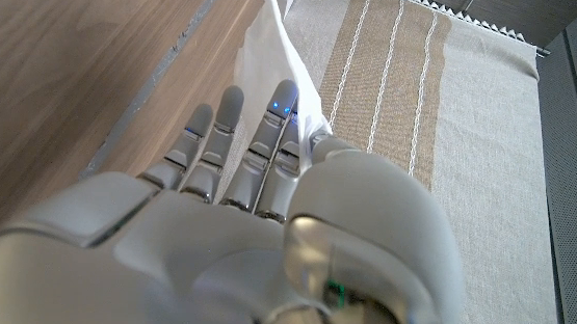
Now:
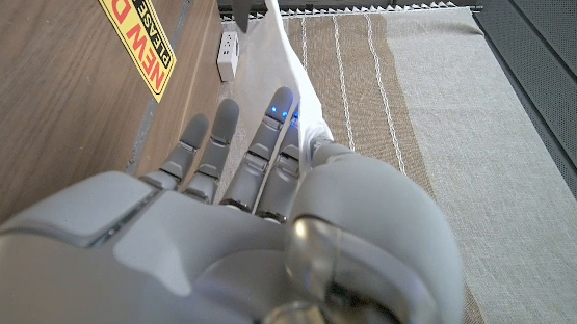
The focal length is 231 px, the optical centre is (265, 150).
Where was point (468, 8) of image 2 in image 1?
[535, 48]
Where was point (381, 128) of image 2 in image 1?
[405, 124]
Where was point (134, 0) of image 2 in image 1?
out of view
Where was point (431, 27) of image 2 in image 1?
[492, 51]
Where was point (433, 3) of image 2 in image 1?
[503, 28]
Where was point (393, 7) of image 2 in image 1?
[463, 16]
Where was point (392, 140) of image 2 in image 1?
[412, 140]
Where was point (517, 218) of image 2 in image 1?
[494, 249]
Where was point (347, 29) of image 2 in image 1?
[410, 18]
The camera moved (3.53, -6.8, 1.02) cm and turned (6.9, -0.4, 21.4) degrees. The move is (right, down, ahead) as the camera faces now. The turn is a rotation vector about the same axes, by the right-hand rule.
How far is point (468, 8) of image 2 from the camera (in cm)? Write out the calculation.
Same point in image 1: (535, 48)
Lens distortion: small, but non-square pixels can throw off triangulation
Depth ≈ 78.0 cm
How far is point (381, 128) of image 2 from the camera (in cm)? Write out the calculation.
Same point in image 1: (405, 124)
Lens distortion: small
Corrected for the turn = (405, 124) rotated by (-6.9, 0.4, -21.4) degrees = (391, 103)
Disparity in y = 103 − 128 = -25 px
Pixels from centre = 103 − 150 = -47 px
Depth = (focal length × move down − pixels from centre × move ahead) ÷ disparity = (231 × (-6.8) − (-47) × 1.02) ÷ (-25) = (-1570.8 − (-47.94)) ÷ (-25) = -1522.86 ÷ (-25) = 60.9 cm
